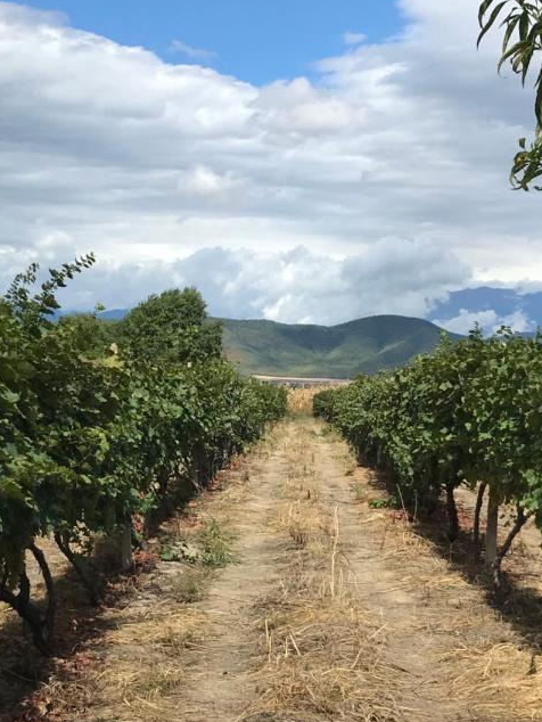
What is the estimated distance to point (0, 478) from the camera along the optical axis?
4.99 metres

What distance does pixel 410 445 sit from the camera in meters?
16.6

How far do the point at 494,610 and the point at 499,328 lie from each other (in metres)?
4.28

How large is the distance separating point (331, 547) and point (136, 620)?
5271 millimetres

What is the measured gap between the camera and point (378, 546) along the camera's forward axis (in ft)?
49.0

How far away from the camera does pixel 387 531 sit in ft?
53.0

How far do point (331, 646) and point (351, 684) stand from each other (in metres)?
1.20

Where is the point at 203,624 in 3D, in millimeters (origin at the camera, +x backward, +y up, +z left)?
(-9570, -3198, 822)

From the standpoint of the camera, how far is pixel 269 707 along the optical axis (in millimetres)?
6934

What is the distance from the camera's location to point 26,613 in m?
7.56

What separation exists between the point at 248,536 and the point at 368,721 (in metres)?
8.92

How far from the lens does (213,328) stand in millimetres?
64397

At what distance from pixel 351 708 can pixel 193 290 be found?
202ft

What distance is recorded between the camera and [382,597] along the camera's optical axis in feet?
36.9

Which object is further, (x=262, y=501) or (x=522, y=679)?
(x=262, y=501)

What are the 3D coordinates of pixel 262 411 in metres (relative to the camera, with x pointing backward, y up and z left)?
(-39.22, -2.50, 0.43)

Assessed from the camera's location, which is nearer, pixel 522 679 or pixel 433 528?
pixel 522 679

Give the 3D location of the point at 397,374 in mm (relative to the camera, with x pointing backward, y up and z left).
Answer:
(-19848, -333, -3118)

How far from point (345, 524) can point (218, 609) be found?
7.30 metres

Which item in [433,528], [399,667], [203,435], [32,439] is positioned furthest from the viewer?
[203,435]

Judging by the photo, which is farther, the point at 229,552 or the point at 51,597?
the point at 229,552

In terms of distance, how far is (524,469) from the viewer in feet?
31.3

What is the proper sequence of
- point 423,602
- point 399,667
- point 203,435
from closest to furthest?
1. point 399,667
2. point 423,602
3. point 203,435
